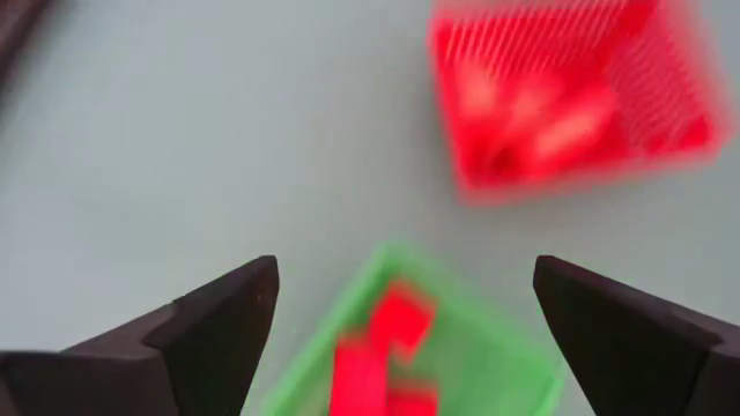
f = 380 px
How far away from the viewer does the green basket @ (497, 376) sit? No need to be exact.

About 230mm

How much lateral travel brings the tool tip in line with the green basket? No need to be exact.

Right by 67mm

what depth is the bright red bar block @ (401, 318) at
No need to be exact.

About 205mm

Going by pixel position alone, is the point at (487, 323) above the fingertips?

No

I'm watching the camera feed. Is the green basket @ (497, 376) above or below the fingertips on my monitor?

Below

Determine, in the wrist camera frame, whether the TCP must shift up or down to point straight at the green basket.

Down

